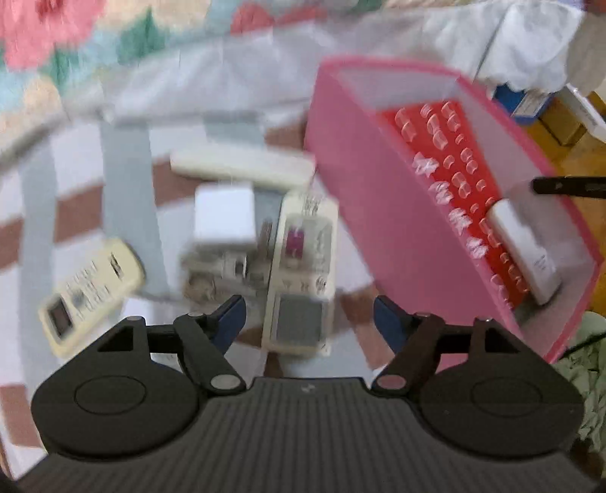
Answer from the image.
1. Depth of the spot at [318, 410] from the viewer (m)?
0.052 m.
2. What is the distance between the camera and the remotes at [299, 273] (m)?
0.229 m.
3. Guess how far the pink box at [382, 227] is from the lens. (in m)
0.203 m.
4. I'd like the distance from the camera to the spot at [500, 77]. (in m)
0.345 m.
